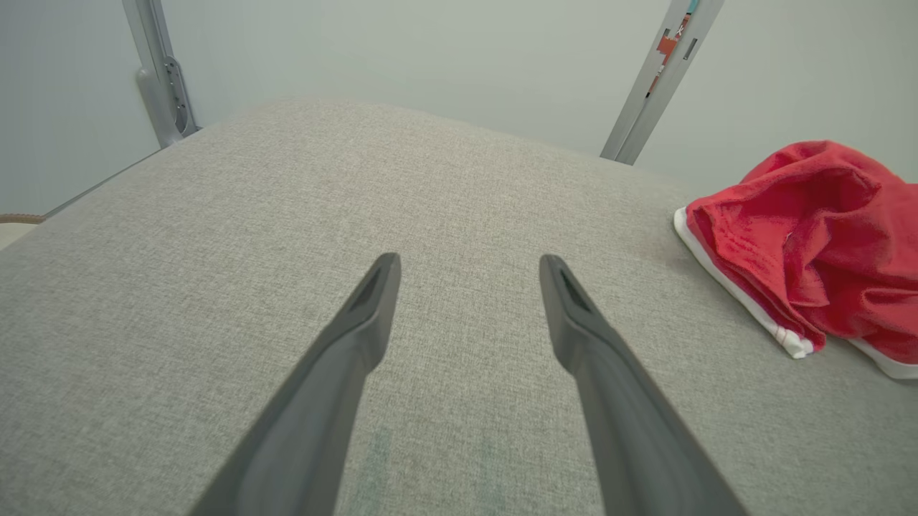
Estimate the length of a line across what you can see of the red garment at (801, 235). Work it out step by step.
Physical size ≈ 12.9 cm
Opposite edges: (801, 142), (801, 337)
Apparent size = 337 - 142 = 195 px
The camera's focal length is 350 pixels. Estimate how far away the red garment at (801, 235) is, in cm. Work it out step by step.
Distance = focal length * physical size / apparent size = 350 * 12.9 / 195 = 23.2 cm
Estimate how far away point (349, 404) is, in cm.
7.1
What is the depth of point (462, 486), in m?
0.15
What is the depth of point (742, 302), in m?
0.24
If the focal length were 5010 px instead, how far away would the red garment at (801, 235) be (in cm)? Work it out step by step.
Distance = focal length * physical size / apparent size = 5010 * 12.9 / 195 = 331.4 cm
